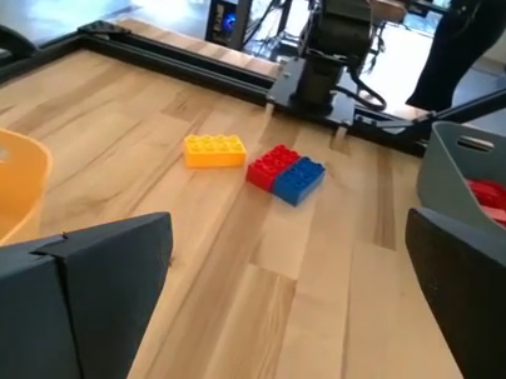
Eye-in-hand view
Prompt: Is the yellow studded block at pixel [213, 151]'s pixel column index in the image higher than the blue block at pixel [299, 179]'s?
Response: no

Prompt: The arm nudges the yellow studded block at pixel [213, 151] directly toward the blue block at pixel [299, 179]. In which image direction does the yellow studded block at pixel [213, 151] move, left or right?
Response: right

